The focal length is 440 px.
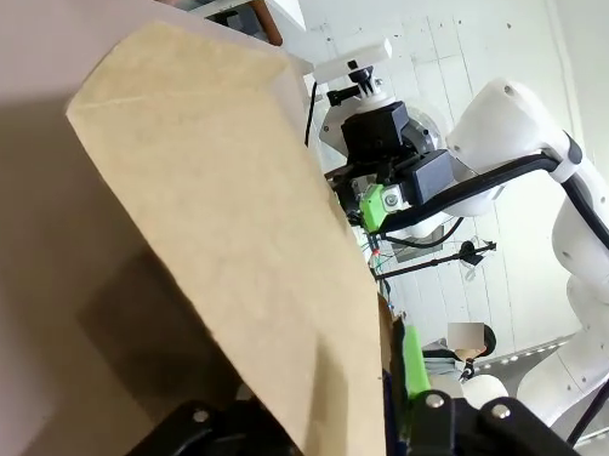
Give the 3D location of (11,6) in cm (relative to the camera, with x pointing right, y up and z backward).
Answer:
(-11.8, 8.7, -13.2)

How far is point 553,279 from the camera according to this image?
3388mm

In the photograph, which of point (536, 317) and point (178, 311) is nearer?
point (178, 311)

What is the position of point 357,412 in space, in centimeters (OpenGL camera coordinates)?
(1.9, -6.9, -15.3)

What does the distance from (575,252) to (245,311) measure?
0.50 m

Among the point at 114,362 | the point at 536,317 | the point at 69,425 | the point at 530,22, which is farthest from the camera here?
the point at 536,317

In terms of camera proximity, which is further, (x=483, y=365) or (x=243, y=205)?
(x=483, y=365)

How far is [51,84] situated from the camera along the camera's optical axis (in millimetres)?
155

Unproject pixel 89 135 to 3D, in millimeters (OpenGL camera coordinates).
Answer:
(-48, 20, -88)

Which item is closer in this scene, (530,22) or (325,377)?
(325,377)

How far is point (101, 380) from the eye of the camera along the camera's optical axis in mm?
148

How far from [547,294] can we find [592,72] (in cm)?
195.6

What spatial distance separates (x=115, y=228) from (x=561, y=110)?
11.459 feet

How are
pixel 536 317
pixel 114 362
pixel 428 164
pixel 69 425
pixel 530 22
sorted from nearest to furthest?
1. pixel 69 425
2. pixel 114 362
3. pixel 428 164
4. pixel 530 22
5. pixel 536 317

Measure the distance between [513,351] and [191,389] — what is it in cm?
420.8

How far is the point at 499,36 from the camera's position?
9.098 ft

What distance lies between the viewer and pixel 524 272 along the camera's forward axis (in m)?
3.41

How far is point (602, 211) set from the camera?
44.7 centimetres

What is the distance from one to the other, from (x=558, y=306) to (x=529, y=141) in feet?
12.32

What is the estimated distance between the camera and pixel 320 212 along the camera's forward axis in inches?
10.69

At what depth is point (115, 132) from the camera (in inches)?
3.89

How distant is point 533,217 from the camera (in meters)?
3.22

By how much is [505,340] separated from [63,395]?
13.699ft
